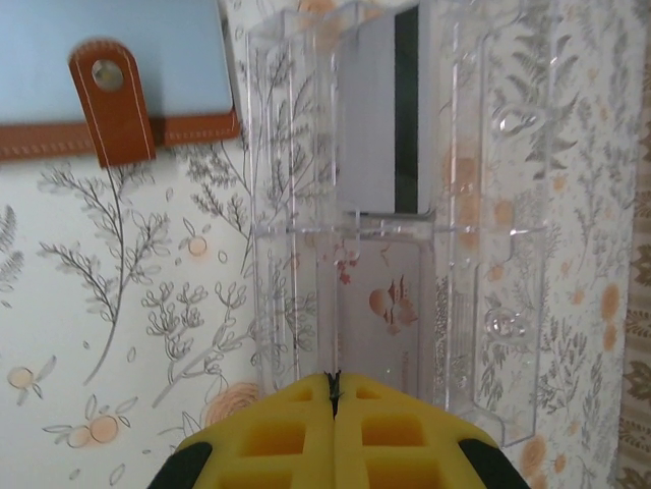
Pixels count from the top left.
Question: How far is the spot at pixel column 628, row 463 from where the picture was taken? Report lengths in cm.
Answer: 49.5cm

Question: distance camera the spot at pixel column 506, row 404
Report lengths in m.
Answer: 0.341m

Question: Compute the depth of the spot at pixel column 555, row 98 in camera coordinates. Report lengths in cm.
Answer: 33.5cm

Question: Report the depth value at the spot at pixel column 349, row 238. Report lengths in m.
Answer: 0.195m

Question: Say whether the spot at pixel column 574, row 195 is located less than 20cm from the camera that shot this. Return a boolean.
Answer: False

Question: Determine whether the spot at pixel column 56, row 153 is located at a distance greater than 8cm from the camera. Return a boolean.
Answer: True

